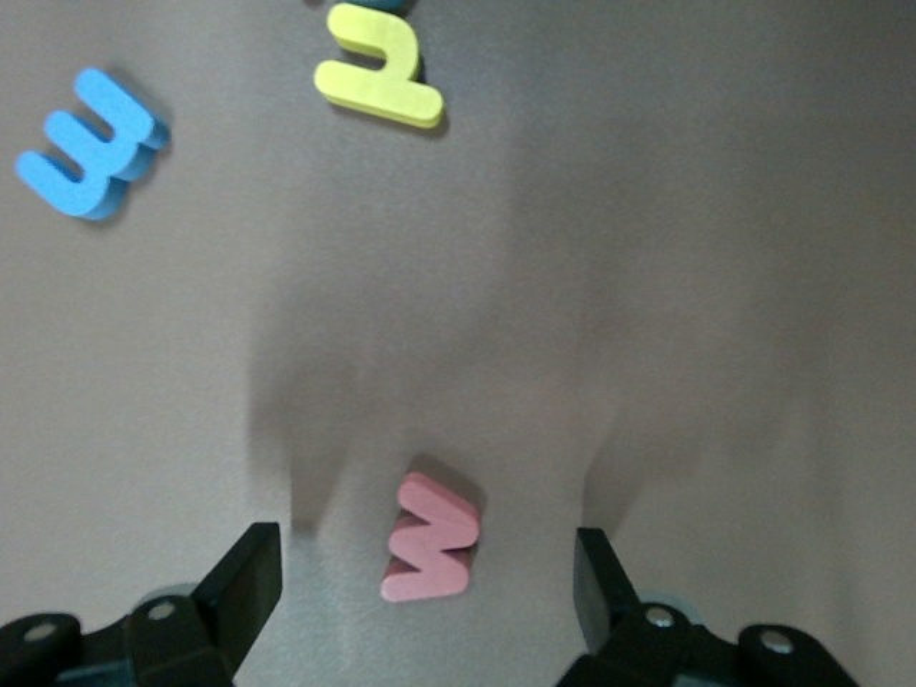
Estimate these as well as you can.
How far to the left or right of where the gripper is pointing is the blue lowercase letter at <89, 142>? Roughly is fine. That's 9 centimeters left.
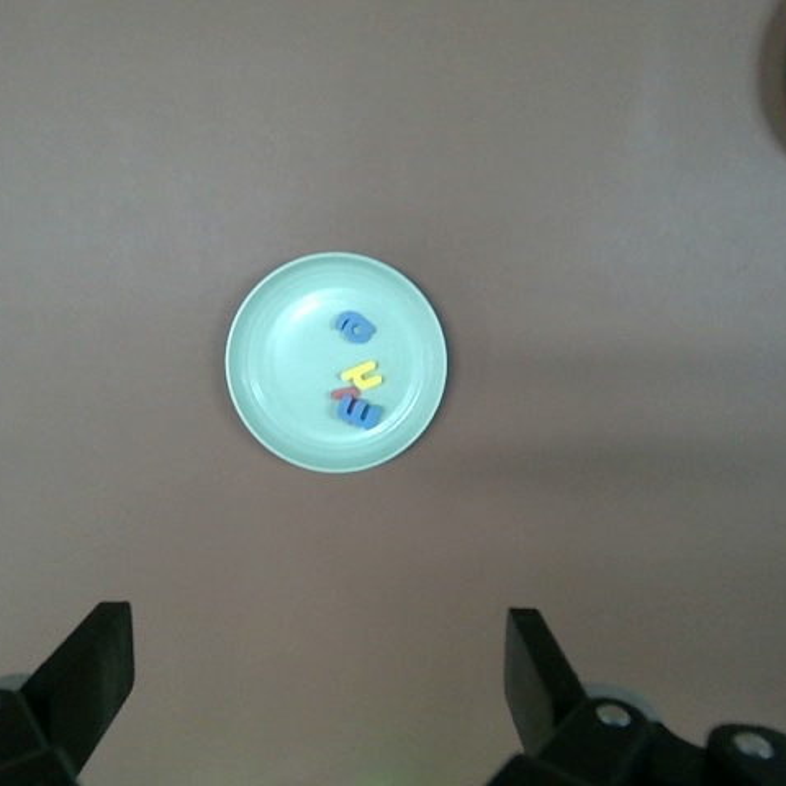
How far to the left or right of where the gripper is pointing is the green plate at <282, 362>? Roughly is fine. That's 6 centimeters left.
